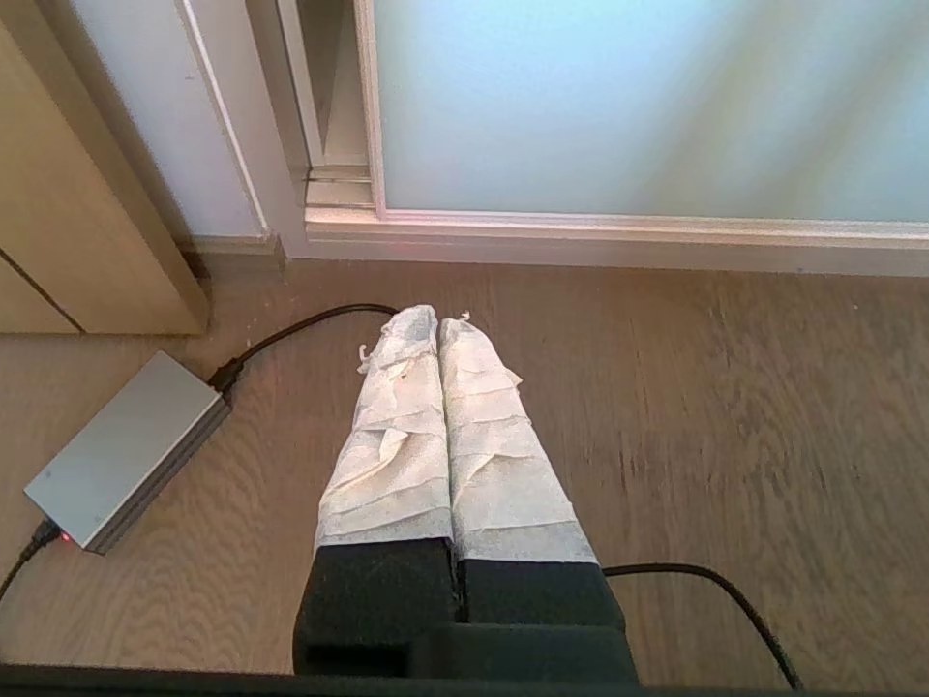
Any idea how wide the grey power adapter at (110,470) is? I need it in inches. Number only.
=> 4.2
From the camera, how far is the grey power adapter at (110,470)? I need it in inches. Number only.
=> 26.4
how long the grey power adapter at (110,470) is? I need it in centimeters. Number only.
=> 20.6
